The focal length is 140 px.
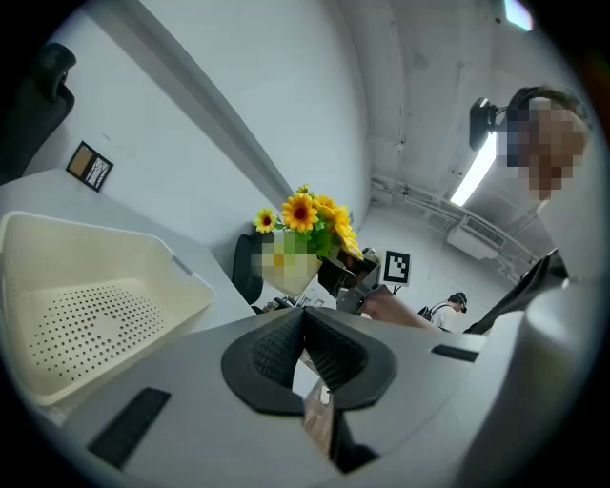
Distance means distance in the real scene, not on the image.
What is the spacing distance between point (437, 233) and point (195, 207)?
3.625m

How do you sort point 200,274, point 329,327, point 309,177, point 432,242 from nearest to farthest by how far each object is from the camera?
point 329,327, point 200,274, point 309,177, point 432,242

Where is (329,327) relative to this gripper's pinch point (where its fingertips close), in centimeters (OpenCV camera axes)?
(0.8, -0.1, -3.2)

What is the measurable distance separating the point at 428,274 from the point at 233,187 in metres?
3.125

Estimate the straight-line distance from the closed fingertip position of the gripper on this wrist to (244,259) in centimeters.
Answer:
96.0

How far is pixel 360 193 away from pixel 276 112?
1.877 metres

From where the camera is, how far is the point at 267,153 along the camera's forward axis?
77.7 centimetres

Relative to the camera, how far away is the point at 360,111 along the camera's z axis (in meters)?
1.263

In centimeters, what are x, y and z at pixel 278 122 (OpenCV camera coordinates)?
(-14.7, -72.0, 72.2)

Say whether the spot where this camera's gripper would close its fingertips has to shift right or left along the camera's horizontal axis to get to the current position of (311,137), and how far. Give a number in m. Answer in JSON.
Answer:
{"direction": "right", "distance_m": 0.054}

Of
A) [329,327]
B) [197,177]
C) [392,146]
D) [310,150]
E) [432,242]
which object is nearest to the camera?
[329,327]

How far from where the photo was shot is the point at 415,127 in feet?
3.788

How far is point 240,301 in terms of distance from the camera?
0.568 m

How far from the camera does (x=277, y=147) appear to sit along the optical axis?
0.806 m

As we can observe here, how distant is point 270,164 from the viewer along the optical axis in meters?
0.873

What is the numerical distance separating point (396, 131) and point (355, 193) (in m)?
1.038

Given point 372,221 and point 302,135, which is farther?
point 372,221

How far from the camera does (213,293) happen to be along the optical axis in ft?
0.884

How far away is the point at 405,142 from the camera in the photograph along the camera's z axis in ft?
4.624

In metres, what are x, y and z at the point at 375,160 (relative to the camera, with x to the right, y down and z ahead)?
(1.141, -1.274, 1.969)

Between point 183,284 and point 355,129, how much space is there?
6.419 feet

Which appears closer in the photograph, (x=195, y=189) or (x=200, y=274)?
(x=200, y=274)

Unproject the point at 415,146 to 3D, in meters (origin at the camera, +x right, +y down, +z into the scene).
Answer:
(1.442, -1.220, 1.371)

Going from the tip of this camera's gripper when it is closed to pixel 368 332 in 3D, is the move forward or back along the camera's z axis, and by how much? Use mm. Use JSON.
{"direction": "back", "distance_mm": 44}

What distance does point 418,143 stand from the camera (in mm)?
1303

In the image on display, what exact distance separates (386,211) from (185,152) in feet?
10.880
